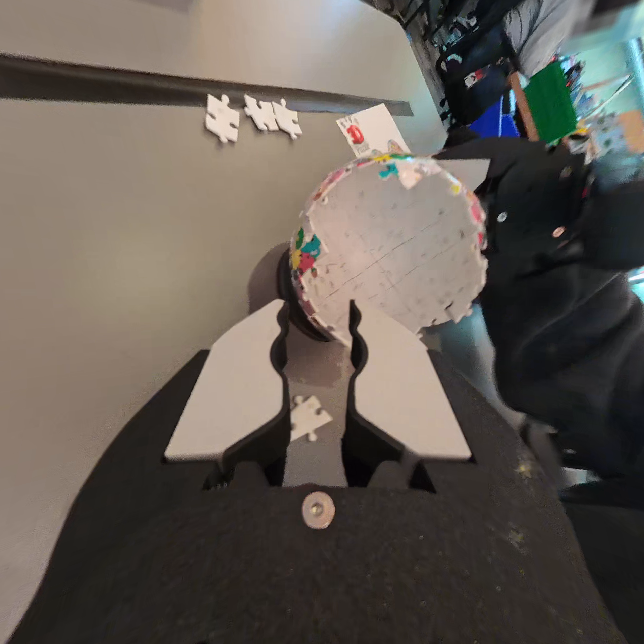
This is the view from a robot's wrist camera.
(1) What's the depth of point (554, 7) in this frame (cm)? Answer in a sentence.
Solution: Relative to the camera, point (554, 7) sits at a depth of 137.2 cm.
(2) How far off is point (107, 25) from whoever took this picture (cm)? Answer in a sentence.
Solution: From where the picture was taken, point (107, 25) is about 17.0 cm away.
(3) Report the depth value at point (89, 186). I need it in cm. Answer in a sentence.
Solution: From where the picture was taken, point (89, 186) is about 14.7 cm away.
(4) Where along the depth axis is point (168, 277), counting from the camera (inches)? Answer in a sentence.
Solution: Point (168, 277) sits 6.4 in from the camera.
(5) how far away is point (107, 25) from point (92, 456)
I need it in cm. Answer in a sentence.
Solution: The estimated distance from point (107, 25) to point (92, 456) is 25.5 cm.
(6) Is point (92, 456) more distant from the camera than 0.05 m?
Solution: Yes
